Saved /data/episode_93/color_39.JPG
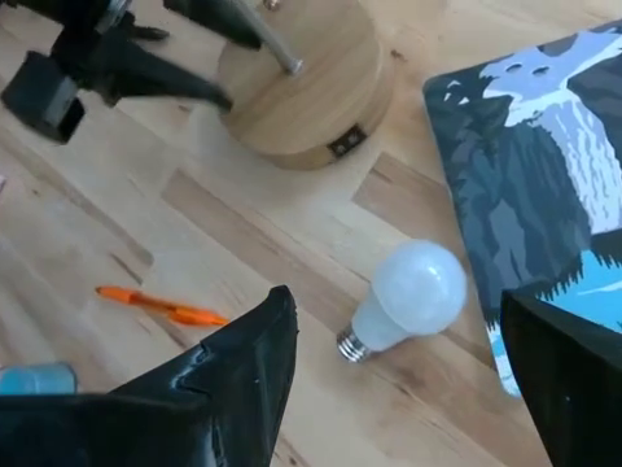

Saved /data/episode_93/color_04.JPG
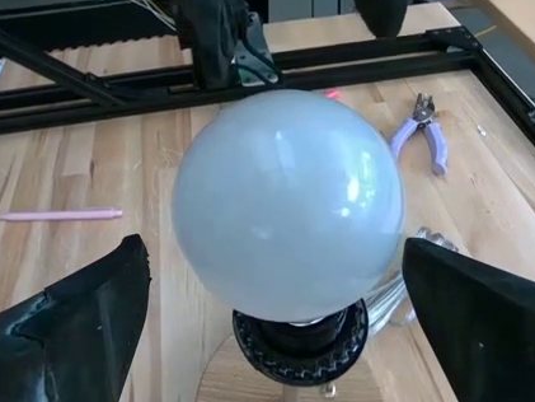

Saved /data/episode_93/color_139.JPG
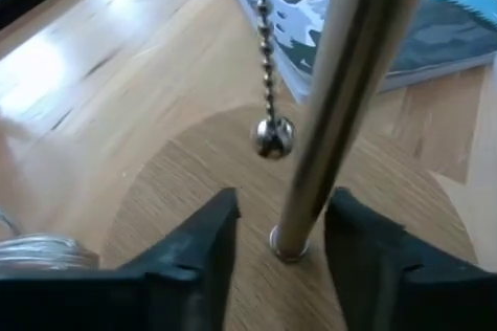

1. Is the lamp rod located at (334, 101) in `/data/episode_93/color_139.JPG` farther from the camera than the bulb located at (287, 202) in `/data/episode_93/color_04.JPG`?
Nope.
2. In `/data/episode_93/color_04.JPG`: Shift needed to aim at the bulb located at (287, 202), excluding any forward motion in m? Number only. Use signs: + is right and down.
[0.000, -0.020]
